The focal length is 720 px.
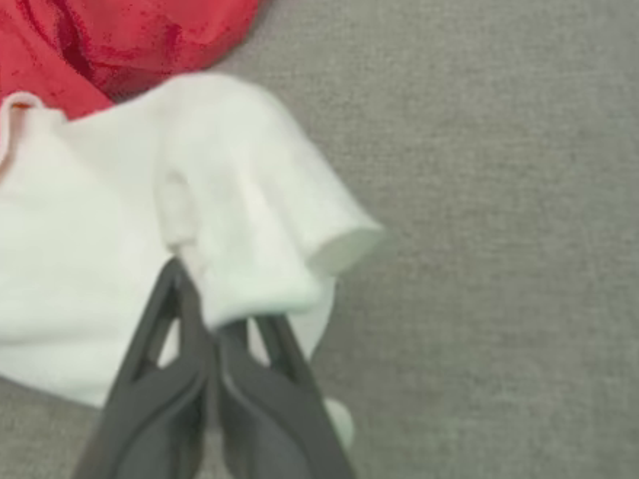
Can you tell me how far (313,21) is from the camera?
0.863 feet

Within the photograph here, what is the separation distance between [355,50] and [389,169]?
0.198ft

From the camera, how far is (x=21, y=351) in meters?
0.135

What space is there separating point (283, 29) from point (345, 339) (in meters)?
0.134

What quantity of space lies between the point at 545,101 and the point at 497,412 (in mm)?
105

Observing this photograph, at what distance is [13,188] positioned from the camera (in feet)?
0.478

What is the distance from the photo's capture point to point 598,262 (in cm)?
18.6

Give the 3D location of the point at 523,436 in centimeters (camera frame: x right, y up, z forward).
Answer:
(4.3, -4.2, 16.0)

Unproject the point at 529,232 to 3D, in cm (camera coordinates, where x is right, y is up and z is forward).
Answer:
(5.3, 0.2, 19.3)

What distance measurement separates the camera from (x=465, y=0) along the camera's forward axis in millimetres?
266

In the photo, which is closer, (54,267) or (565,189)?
(54,267)

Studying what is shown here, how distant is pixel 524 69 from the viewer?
23.6 cm

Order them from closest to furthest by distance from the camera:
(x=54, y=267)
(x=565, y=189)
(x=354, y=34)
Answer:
(x=54, y=267) < (x=565, y=189) < (x=354, y=34)

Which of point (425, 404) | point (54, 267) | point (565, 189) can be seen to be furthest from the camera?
point (565, 189)

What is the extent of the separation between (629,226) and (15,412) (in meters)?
0.161

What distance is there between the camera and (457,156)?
0.694 ft

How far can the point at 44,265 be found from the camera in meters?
0.134

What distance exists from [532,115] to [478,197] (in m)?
0.037

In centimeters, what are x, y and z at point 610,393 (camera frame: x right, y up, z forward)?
(6.3, -3.3, 16.5)

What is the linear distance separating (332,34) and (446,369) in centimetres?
13.7

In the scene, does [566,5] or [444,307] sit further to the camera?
[566,5]

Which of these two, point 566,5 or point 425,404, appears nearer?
point 425,404

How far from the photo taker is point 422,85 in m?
0.233
